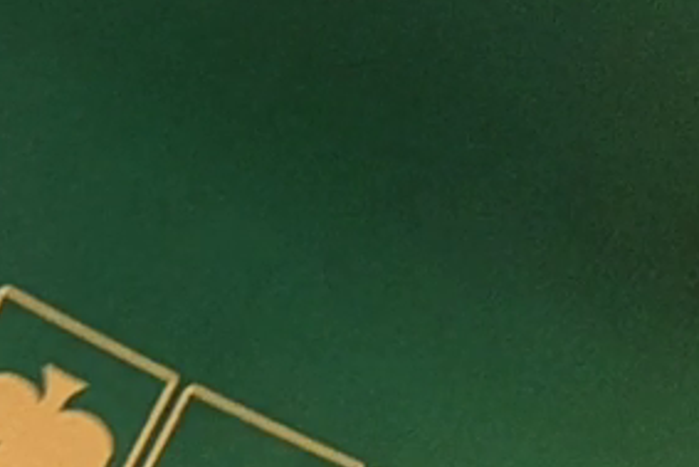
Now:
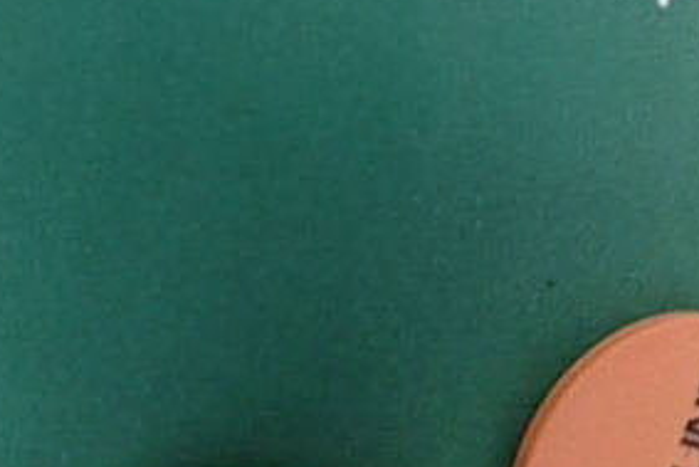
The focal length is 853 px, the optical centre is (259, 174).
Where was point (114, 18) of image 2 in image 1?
out of view
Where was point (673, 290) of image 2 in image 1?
out of view
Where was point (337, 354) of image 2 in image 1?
[659, 106]
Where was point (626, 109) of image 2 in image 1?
out of view
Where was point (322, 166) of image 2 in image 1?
[665, 15]
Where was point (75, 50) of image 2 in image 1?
out of view
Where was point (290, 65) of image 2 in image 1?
out of view
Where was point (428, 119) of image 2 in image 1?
out of view
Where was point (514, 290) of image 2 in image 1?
out of view
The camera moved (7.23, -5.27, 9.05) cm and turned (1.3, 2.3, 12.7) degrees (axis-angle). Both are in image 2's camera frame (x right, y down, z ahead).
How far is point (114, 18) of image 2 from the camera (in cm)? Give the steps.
Match in image 1: out of view, so can't triangulate
Estimated depth ≈ 10.0 cm
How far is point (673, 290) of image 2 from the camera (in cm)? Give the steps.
Match in image 1: out of view, so can't triangulate
Estimated depth ≈ 10.4 cm
